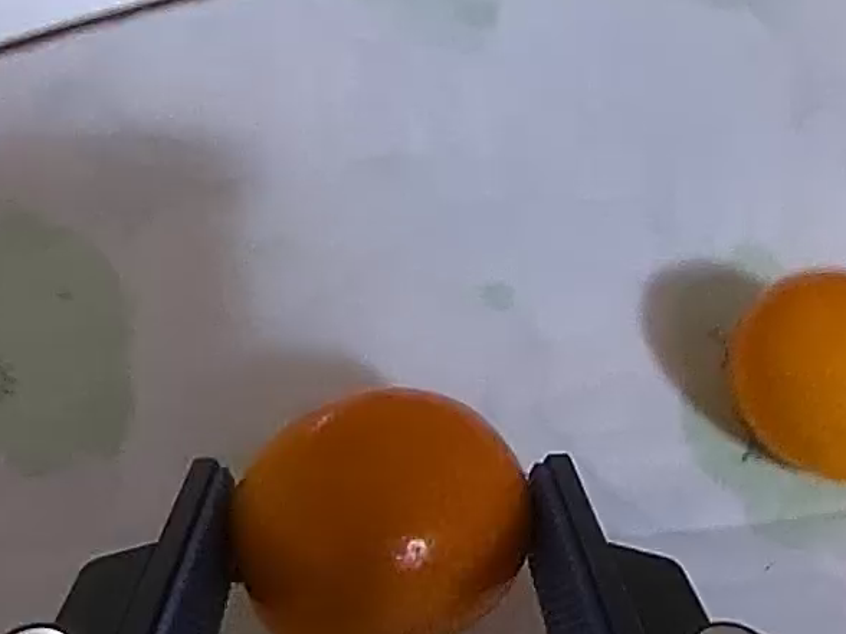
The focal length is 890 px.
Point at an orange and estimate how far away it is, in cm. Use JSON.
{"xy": [377, 522], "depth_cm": 10.6}
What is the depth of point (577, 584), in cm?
9.2
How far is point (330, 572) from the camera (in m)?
0.105
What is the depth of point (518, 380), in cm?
16.9
